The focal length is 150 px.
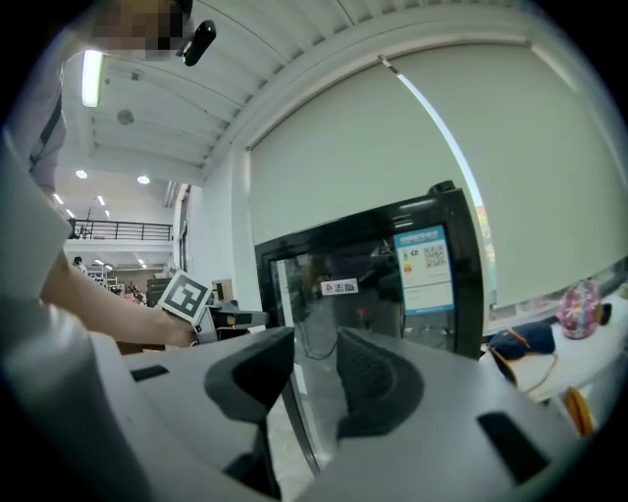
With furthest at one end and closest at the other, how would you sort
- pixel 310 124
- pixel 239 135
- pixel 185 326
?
pixel 239 135 → pixel 310 124 → pixel 185 326

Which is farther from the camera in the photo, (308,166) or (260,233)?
(260,233)

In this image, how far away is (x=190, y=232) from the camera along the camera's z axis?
2428 millimetres

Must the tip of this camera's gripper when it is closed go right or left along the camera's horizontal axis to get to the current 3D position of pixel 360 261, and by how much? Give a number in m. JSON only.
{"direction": "right", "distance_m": 0.076}

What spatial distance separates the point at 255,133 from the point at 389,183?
1.625m

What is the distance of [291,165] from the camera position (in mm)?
1151

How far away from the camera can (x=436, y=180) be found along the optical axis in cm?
59.5

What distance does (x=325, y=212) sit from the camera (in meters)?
0.976

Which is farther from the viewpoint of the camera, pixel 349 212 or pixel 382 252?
pixel 349 212

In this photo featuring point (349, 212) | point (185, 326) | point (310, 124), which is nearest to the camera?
point (185, 326)

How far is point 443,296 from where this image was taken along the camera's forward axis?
0.509 feet

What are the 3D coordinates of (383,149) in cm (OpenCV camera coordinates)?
(40.8, -63.3, 73.9)

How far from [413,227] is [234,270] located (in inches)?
56.91

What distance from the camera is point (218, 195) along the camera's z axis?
1582 mm

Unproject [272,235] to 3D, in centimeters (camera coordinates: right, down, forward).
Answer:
(-38.6, -16.4, 128.6)

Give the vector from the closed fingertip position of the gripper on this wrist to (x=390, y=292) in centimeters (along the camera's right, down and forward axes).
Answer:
(11.4, 0.3, 9.1)

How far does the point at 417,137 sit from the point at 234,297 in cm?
186.3

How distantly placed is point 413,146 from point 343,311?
96.3 cm

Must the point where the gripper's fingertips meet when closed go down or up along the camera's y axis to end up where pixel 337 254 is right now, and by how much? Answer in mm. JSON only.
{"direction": "up", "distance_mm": 52}

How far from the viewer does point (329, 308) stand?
0.241 metres

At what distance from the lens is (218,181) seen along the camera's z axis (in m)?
1.614

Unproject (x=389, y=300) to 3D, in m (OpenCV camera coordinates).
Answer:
(0.107, 0.067, 0.197)

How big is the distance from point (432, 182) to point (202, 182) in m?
2.992

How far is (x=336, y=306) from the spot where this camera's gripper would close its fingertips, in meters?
0.137

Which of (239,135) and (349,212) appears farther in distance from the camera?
(239,135)

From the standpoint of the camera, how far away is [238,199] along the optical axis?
1430 millimetres

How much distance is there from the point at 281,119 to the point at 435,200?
1.787 m
